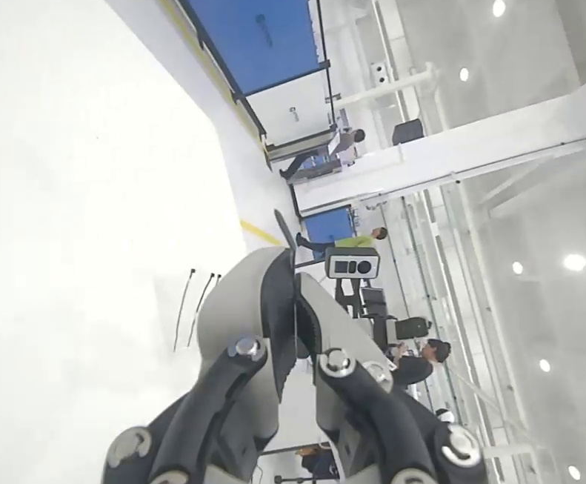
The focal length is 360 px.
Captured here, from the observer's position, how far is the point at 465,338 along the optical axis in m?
5.46

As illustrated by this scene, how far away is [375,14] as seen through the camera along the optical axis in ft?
17.12

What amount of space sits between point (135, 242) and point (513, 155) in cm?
391.4

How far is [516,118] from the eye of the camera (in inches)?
131.26

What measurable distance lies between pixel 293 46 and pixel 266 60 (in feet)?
0.81

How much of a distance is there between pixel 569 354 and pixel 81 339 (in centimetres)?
512.6

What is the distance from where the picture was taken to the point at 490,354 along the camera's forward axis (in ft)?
16.93

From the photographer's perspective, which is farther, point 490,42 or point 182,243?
point 490,42

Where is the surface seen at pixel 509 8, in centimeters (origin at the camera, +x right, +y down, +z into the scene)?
(233.4, -251.1, 382.8)

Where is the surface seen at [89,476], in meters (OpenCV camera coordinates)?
(-0.150, 0.172, 0.229)

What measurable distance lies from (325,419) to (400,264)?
6.02 meters

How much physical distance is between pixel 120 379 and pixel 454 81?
577.2cm

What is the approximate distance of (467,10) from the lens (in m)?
4.47

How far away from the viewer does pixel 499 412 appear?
4952 millimetres

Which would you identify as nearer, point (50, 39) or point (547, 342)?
point (50, 39)

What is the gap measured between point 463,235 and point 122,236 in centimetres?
578.5

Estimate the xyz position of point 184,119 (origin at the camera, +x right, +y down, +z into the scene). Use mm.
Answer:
(-188, -208, 597)

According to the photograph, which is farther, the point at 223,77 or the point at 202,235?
the point at 223,77

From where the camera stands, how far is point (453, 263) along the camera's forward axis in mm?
5610

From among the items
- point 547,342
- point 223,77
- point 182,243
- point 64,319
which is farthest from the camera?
point 547,342

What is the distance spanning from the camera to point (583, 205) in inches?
139.47

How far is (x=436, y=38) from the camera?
5069mm

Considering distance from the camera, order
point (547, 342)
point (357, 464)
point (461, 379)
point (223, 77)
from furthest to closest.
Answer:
point (461, 379) → point (547, 342) → point (223, 77) → point (357, 464)
